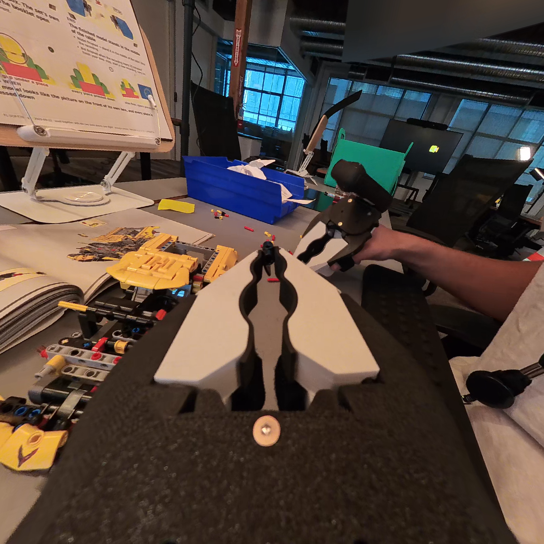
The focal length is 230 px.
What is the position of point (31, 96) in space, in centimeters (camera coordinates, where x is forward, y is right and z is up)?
(30.2, -31.9, 23.2)

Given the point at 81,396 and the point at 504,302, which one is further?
the point at 504,302

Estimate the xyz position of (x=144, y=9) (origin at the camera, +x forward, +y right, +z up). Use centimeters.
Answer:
(341.1, -191.2, 391.9)

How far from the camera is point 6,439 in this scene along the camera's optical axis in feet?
0.422

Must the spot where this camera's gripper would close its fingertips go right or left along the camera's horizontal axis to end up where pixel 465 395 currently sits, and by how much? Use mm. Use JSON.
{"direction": "right", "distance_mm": 193}

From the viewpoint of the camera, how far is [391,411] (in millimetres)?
57

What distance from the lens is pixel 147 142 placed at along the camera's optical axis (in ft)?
1.426

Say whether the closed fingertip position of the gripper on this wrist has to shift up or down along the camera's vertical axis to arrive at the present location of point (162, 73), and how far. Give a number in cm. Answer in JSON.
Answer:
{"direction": "up", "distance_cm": 347.3}

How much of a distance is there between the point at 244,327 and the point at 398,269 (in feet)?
1.673

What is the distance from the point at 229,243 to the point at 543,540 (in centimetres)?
45.5

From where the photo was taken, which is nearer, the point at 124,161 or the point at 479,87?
the point at 124,161

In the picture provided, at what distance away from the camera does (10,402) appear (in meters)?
0.138

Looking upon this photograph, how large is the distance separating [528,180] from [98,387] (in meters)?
6.453

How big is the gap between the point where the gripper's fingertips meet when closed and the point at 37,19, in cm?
48.1

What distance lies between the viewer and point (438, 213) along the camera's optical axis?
115.5 centimetres

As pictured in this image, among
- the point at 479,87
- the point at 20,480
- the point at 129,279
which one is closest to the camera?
the point at 20,480

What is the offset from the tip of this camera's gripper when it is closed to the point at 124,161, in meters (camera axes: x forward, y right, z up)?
(0.328, -0.310, 0.218)

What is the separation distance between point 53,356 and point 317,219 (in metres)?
0.345

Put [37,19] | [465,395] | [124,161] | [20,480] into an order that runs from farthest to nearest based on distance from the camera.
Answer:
1. [124,161]
2. [37,19]
3. [465,395]
4. [20,480]

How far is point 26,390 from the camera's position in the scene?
166mm

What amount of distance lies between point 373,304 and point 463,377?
4.98 inches

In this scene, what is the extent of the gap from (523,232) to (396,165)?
9.183 ft

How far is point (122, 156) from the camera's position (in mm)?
476

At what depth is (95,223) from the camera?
0.395 meters

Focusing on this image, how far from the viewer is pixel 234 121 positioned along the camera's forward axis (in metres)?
1.581

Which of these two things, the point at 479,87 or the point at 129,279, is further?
the point at 479,87

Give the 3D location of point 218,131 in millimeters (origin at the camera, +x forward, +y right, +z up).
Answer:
(1431, -333, 880)
